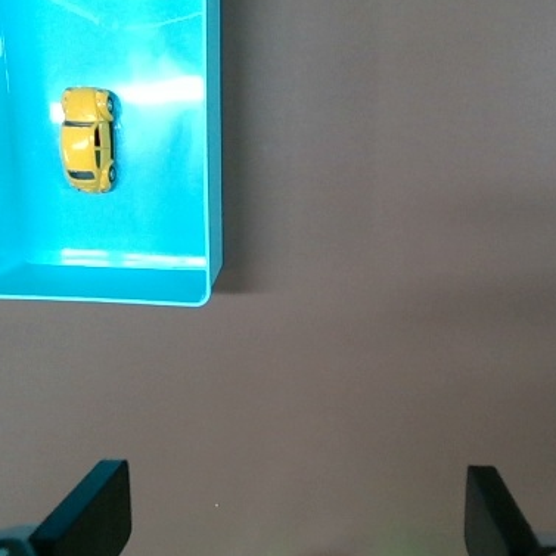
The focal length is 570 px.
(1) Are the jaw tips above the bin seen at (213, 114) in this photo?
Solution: No
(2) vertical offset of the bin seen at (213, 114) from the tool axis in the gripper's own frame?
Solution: 18.7 cm up
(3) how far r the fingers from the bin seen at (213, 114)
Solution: Roughly 44.6 cm
